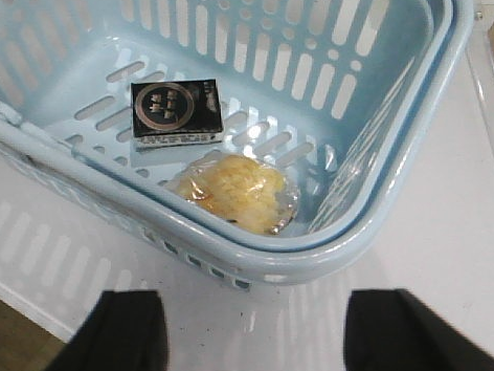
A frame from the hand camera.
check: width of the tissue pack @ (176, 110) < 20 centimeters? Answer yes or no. yes
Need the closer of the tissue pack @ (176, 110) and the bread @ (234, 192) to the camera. the bread
